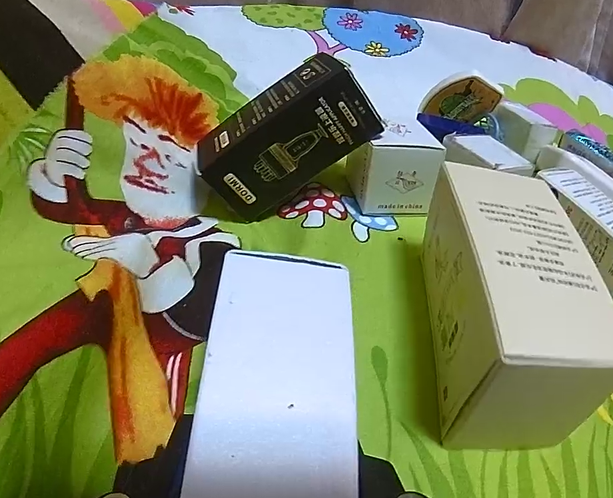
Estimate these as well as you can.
which one closer to camera, point column 577, row 208 or point column 305, row 370? -> point column 305, row 370
Point column 289, row 314 and point column 91, row 48: which is further from the camera? -> point column 91, row 48
How far away from the viewer does point column 361, row 362 sit? Measure in meters. Round it. -> 0.14 metres
Work out whether point column 511, row 453 or point column 329, row 177 is the more distant one. -> point column 329, row 177
Any idea how far point column 329, row 177 is from point column 305, row 370? Measure in meters. Round it. -> 0.16 metres
